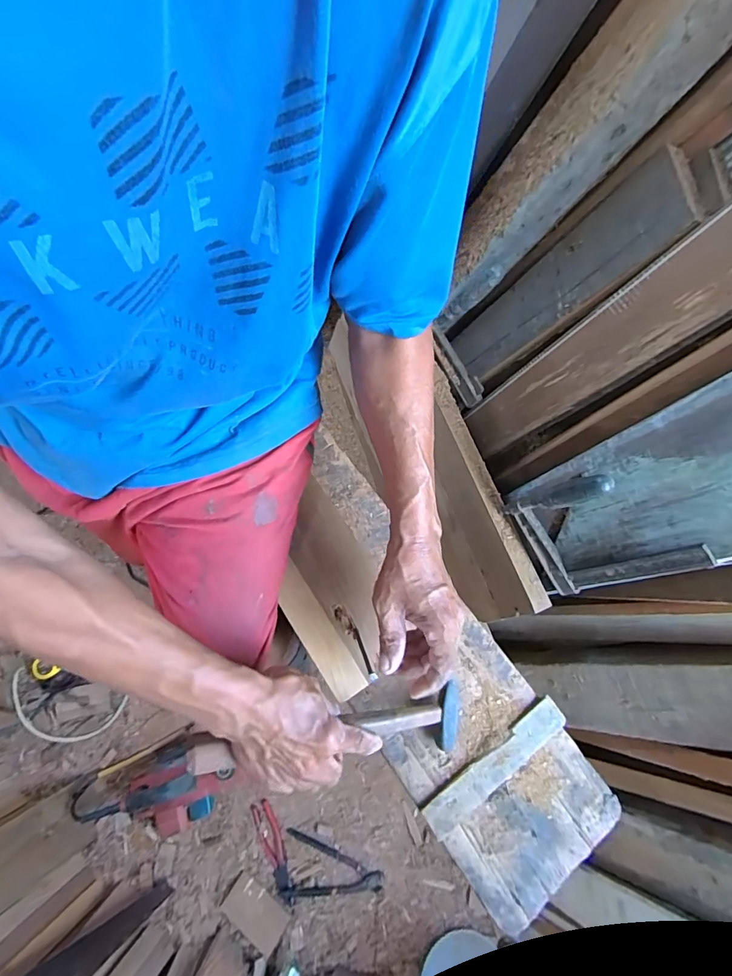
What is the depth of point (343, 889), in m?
0.916
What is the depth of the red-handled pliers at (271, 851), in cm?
95.6
